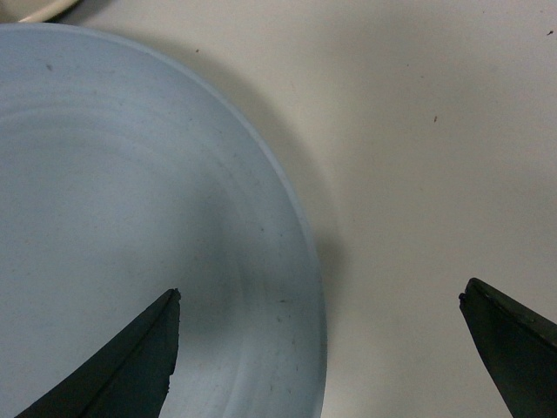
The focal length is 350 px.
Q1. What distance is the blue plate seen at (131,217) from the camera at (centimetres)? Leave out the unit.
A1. 14.2

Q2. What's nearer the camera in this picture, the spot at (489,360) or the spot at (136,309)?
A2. spot at (489,360)

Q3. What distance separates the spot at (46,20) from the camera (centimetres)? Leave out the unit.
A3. 14.6

